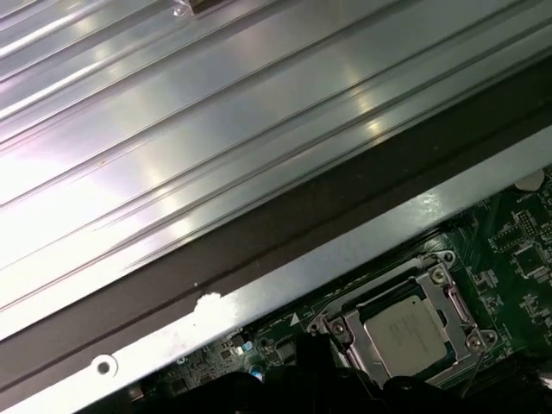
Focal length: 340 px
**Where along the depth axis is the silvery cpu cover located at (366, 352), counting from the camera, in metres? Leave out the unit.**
0.204

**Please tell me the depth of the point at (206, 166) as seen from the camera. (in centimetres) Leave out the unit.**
23.6

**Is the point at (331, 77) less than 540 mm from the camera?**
Yes.

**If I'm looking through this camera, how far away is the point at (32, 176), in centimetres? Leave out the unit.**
23.4

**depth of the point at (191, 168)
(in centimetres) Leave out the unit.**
23.6

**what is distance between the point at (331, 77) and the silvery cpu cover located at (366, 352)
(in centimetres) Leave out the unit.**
18.1

